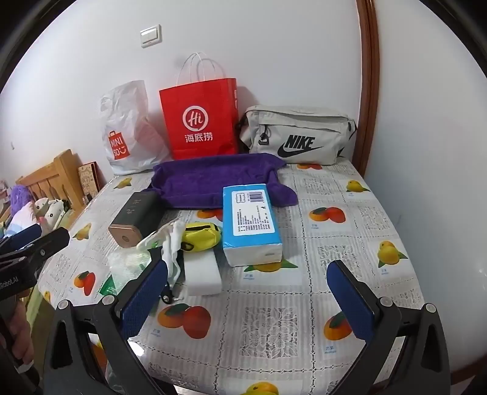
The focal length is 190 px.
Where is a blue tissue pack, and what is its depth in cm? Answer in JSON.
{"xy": [251, 238], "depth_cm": 27.6}
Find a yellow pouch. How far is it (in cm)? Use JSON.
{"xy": [200, 236], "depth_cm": 26.9}
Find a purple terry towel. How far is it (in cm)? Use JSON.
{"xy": [188, 183], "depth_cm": 50.2}
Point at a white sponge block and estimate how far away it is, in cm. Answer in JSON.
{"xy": [201, 273], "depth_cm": 25.7}
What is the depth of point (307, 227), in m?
0.361
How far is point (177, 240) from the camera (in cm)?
24.9
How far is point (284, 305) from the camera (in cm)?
24.2
